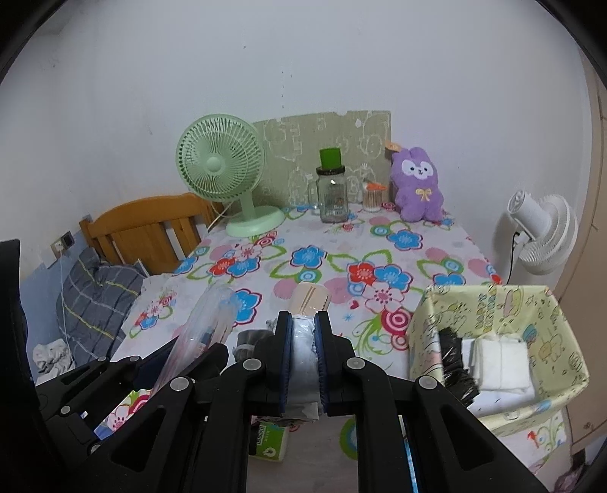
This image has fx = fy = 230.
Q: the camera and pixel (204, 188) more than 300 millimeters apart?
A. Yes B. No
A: A
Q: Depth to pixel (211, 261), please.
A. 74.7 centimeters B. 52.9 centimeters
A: B
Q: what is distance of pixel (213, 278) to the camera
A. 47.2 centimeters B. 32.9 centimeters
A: A
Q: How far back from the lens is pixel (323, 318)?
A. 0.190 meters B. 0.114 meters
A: B
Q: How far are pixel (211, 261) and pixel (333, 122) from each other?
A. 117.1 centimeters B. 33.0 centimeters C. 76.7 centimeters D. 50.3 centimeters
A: D
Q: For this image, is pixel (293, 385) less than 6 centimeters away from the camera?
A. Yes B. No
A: B
